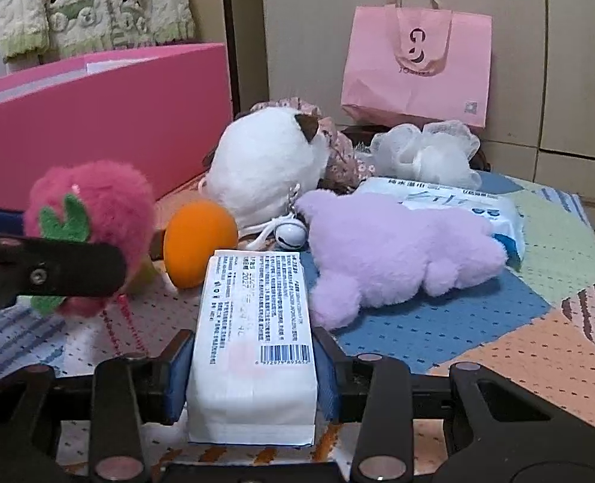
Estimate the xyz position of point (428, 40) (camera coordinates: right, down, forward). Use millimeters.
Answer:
(289, -426, 862)

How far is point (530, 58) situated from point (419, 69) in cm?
29.3

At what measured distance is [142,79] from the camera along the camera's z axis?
0.297 meters

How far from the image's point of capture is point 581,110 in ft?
2.895

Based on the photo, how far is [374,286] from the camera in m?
0.202

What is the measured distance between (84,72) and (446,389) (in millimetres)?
522

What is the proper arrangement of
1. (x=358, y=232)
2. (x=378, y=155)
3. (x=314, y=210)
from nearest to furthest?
1. (x=358, y=232)
2. (x=314, y=210)
3. (x=378, y=155)

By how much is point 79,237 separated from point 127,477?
4.19 inches

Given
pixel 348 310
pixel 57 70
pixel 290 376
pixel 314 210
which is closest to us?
pixel 290 376

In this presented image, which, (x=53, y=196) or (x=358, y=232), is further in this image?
(x=358, y=232)

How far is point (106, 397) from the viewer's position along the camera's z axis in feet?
0.250

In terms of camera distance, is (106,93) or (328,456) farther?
(106,93)

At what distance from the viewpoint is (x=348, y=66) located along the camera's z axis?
36.50 inches

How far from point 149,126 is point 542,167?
990 mm

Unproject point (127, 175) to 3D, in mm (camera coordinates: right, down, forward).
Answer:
(-63, -25, 156)

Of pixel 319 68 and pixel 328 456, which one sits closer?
pixel 328 456

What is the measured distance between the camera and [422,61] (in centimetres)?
87.0

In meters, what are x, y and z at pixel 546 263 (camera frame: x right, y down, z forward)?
(0.158, 0.013, 0.252)

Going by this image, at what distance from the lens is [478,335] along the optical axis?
198 millimetres

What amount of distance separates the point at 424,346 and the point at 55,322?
0.603 feet

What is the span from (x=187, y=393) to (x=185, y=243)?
11.9cm

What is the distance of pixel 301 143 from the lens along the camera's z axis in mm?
273

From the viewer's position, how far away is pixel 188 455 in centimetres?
13.4
